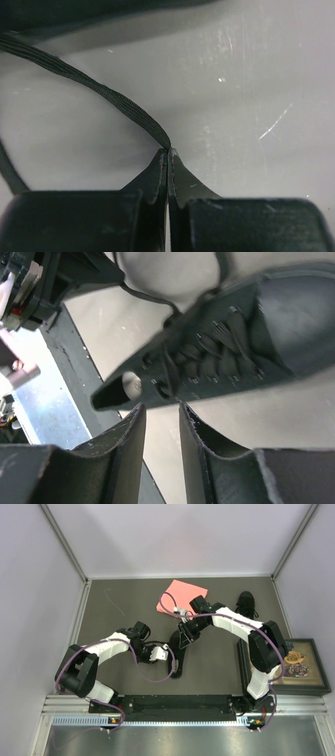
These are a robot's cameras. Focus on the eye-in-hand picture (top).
Could you check if the spot at pixel (191, 165) is closer to the camera than 0.28 m? Reply YES or NO.
=> YES
distance from the spot at pixel (191, 165) to the spot at pixel (50, 6) in m? Roughly is fine. Reply in plain English.
=> The spot at pixel (191, 165) and the spot at pixel (50, 6) are 0.13 m apart.
Tell me the distance from the camera to the spot at pixel (141, 32). Answer in m. Roughly is fine. Reply in plain English.
=> From the lens, the spot at pixel (141, 32) is about 0.13 m away.
I need the actual distance from the spot at pixel (141, 32) to the spot at pixel (242, 86), not the on-screen one. Answer in m. Roughly is fine. Reply in plain English.
=> Going straight from the spot at pixel (141, 32) to the spot at pixel (242, 86) covers 0.07 m.
Estimate depth: the spot at pixel (50, 6). Answer in m. Roughly is fine. Reply in plain English.
=> The spot at pixel (50, 6) has a depth from the camera of 0.11 m.
Next: the spot at pixel (311, 178) or the spot at pixel (242, 86), which is closer to the camera? Reply in plain English.
=> Of the two, the spot at pixel (311, 178) and the spot at pixel (242, 86), the one nearest the camera is the spot at pixel (242, 86).
What's the depth to the spot at pixel (53, 112) in m? Roughly is fine. Reply in plain English.
=> The range from the camera to the spot at pixel (53, 112) is 0.15 m.
Q: distance between the spot at pixel (53, 112) and the spot at pixel (311, 178) in m? Roughly is fine. Reply in plain English.
=> The distance of the spot at pixel (53, 112) from the spot at pixel (311, 178) is about 0.20 m.
